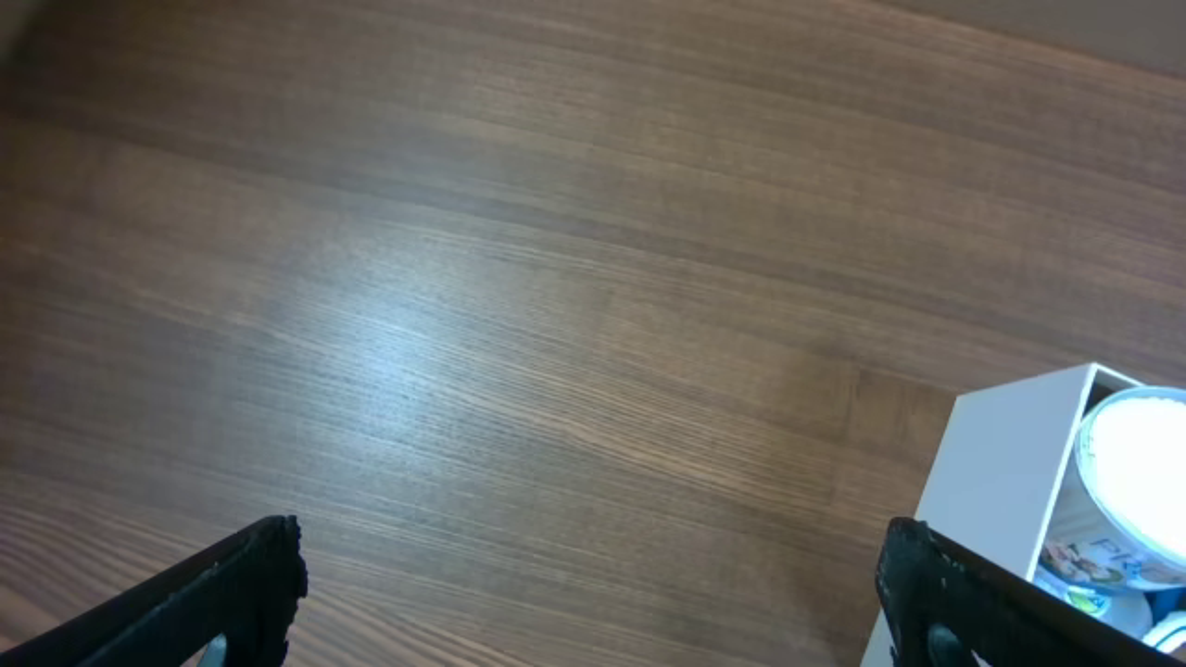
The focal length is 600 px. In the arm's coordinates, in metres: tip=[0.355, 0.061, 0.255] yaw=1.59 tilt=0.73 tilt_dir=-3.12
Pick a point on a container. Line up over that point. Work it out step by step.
Container: at (1010, 484)
Where the gripper would land: (592, 515)
Error right in the picture ≈ 0.201 m
Error up in the picture ≈ 0.016 m
Picture right, in the arm's axes = (cos(yaw), sin(yaw)) = (cos(1.59), sin(1.59)) = (-0.019, 1.000)
Picture up, in the arm's axes = (-sin(yaw), cos(yaw)) = (-1.000, -0.019)
Move = error right * picture right + error up * picture up = 0.201 * (-0.019, 1.000) + 0.016 * (-1.000, -0.019) = (-0.020, 0.201) m
Goal = tip + move = (0.355, 0.061) + (-0.020, 0.201) = (0.335, 0.262) m
Distance to move = sqrt((-0.020)^2 + 0.201^2) = 0.202 m
Lined up already (within 0.02 m)? 0.202 >= 0.02, so no
